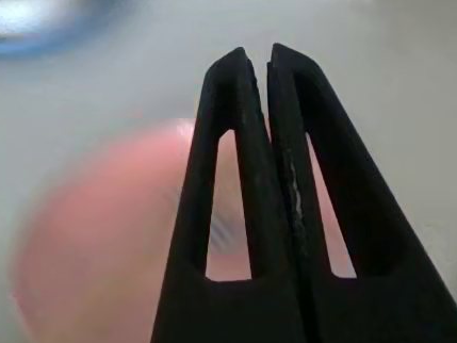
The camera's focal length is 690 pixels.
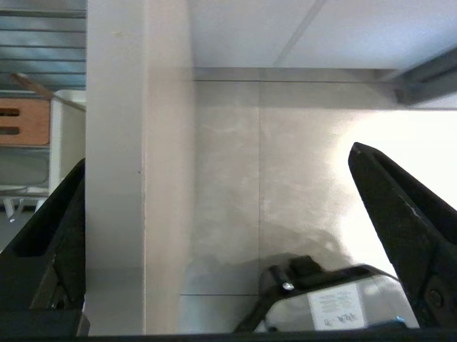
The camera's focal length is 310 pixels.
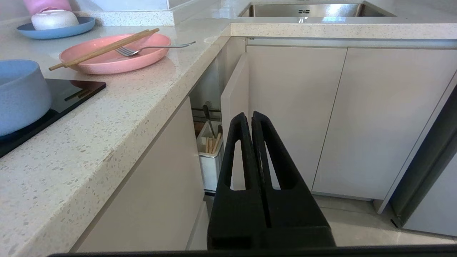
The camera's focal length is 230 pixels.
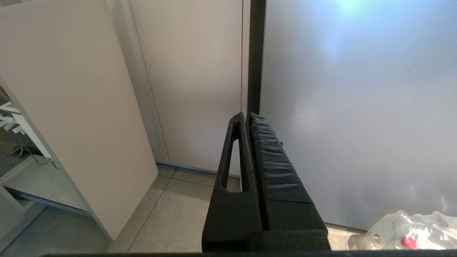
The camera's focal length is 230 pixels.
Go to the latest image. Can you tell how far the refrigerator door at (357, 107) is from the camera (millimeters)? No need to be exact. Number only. 536
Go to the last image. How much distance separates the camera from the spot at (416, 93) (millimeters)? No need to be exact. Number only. 479
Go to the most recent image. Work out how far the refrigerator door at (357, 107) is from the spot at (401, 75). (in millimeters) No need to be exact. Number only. 107
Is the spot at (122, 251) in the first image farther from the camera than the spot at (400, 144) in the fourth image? no
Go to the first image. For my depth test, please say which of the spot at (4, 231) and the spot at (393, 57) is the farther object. spot at (393, 57)
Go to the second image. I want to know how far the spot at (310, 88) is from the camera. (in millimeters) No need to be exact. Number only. 892
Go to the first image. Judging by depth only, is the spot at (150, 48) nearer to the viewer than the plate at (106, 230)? no
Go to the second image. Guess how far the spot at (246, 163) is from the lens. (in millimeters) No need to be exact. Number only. 881
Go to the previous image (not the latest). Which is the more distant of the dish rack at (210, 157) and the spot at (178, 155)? dish rack at (210, 157)
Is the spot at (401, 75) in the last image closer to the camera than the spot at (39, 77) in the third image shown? no
